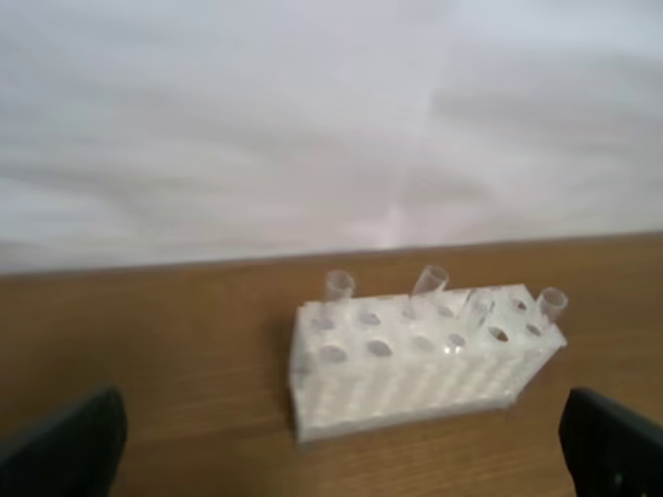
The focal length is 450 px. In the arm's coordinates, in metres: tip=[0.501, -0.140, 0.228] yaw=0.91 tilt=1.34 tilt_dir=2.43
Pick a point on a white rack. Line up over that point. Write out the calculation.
White rack: at (419, 372)
Where the gripper would land: below the image
Error right in the image ≈ 0.069 m
Error up in the image ≈ 0.125 m
Image right, in the arm's axes = (cos(yaw), sin(yaw)) = (cos(0.91), sin(0.91)) = (0.614, 0.790)
Image up, in the arm's axes = (-sin(yaw), cos(yaw)) = (-0.790, 0.614)
Move = error right * image right + error up * image up = 0.069 * (0.614, 0.790) + 0.125 * (-0.790, 0.614) = (-0.056, 0.131) m
New position = tip + move = (0.501, -0.140) + (-0.056, 0.131) = (0.445, -0.009) m
Distance to move = sqrt((-0.056)^2 + 0.131^2) = 0.142 m
Lined up before moving (within 0.02 m)? 0.142 >= 0.02, so no
